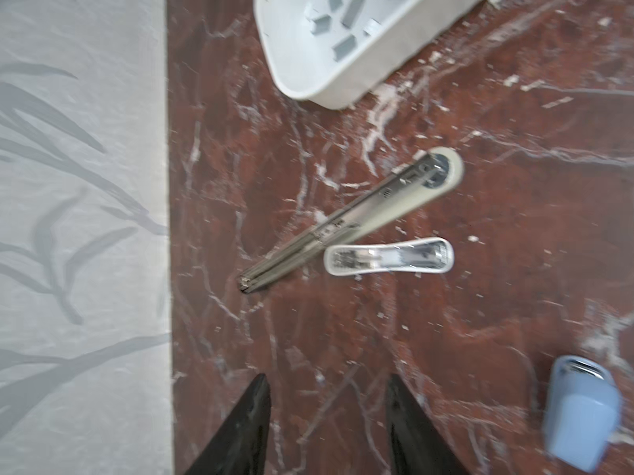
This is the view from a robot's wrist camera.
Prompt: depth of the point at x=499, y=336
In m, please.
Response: 0.206 m

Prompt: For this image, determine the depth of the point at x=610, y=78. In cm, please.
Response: 16.8 cm

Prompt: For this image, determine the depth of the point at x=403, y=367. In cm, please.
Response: 25.2 cm

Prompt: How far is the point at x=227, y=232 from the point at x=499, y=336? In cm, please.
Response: 36.2 cm

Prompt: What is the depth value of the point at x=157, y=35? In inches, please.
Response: 22.4 in

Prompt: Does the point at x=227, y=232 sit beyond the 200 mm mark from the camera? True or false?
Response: true

